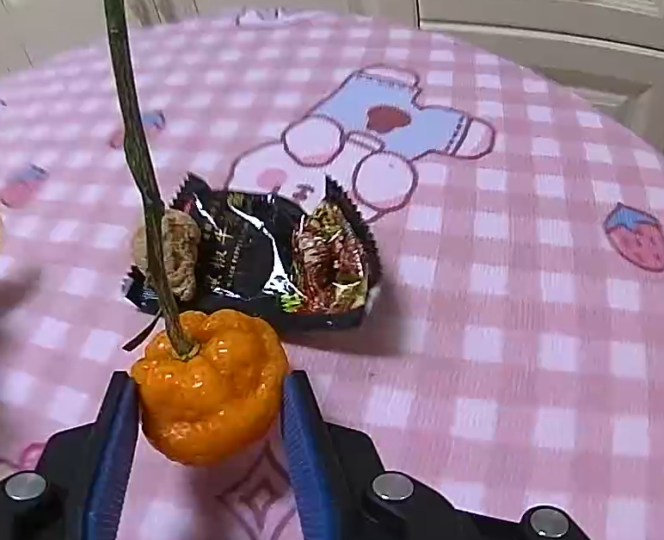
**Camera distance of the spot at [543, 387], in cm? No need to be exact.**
14

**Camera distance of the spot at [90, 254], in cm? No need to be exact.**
20

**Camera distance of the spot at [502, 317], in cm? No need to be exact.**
16

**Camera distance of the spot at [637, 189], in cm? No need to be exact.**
19

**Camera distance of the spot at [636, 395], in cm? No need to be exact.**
14

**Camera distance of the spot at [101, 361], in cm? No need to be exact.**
16

